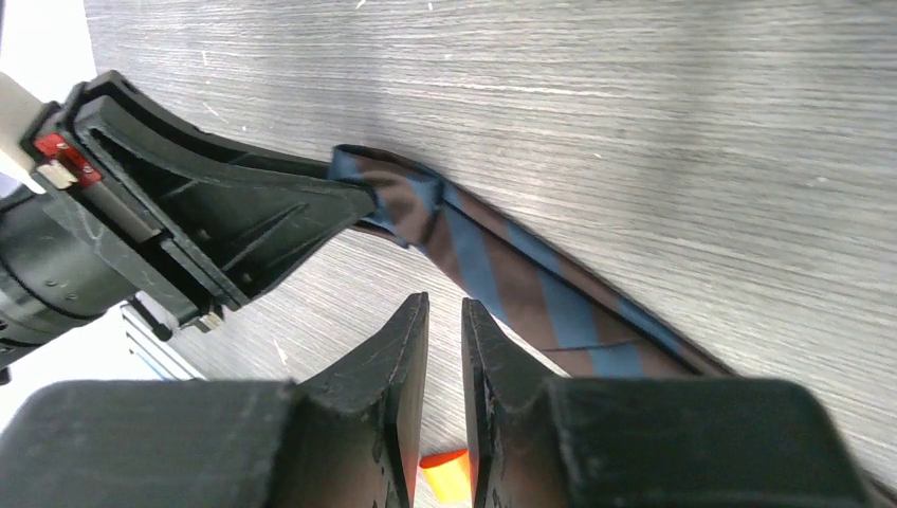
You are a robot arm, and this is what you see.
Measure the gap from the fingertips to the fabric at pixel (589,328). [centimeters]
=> 8.2 cm
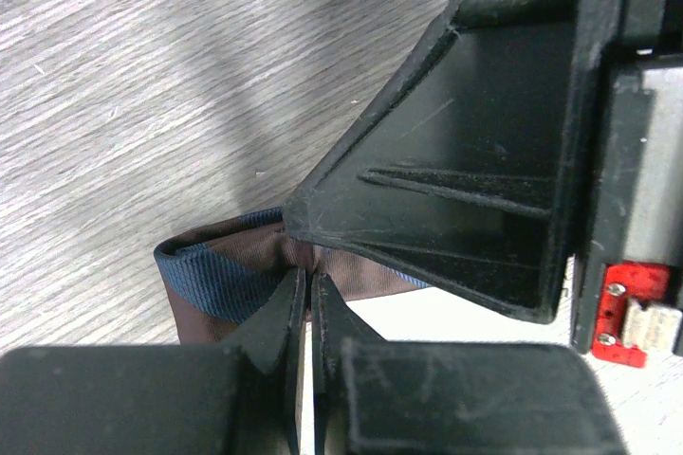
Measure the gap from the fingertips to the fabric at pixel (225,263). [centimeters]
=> 3.1 cm
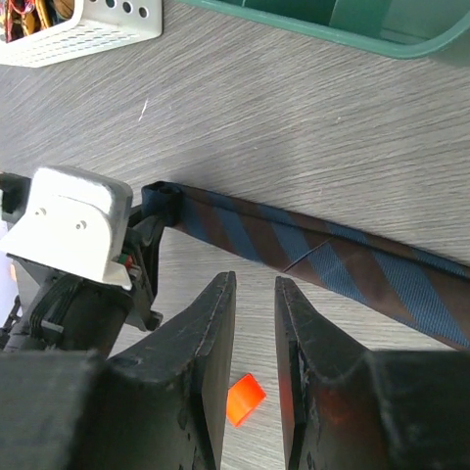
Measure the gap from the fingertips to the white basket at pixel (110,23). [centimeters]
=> 28.3 cm
